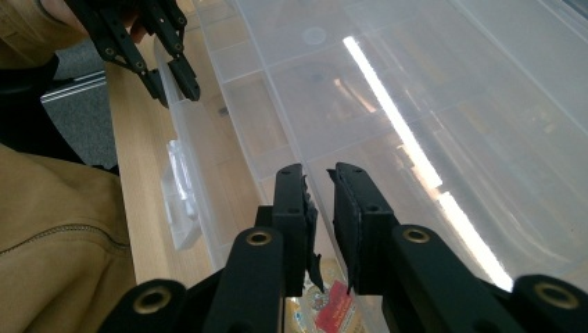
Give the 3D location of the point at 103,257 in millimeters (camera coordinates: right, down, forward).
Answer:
(-174, 83, 274)

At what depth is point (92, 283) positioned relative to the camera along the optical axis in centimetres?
25.1

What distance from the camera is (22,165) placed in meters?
0.289

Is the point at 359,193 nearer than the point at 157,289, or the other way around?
the point at 157,289

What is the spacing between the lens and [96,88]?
1130 mm

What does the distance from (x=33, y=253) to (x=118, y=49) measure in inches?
6.83

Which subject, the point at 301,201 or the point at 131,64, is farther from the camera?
the point at 131,64

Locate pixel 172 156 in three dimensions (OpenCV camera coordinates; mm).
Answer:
(-85, -7, 213)

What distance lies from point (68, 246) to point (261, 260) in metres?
0.263

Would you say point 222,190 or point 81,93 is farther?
point 81,93

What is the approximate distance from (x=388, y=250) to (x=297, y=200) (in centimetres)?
2.7

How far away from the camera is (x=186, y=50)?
1.336 ft

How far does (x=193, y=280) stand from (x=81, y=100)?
1.157 meters

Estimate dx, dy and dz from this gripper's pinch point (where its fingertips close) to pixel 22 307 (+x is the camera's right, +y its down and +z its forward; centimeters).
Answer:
(-19.5, 9.1, 9.5)

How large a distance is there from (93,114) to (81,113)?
0.054m

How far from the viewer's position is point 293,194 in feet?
0.287

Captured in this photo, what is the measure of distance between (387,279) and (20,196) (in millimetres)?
332

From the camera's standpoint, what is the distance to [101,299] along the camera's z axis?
0.265m

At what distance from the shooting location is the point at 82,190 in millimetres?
298

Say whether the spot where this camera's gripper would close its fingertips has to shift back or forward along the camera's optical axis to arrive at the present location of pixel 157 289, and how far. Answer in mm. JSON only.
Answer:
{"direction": "back", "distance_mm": 55}

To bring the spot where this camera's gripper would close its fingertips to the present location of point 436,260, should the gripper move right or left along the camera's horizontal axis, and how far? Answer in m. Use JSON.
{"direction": "right", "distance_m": 0.020}

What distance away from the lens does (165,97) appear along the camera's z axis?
0.877 feet

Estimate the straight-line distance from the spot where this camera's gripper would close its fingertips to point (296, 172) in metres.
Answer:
0.010

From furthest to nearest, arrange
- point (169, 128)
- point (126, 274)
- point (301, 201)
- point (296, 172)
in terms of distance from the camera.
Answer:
point (169, 128), point (126, 274), point (296, 172), point (301, 201)

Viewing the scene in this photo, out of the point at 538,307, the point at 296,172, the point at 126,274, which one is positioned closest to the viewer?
the point at 538,307

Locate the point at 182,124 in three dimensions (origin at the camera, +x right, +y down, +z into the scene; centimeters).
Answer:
(-8.7, -3.3, 23.4)

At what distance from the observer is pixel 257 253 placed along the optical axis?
6.4 cm
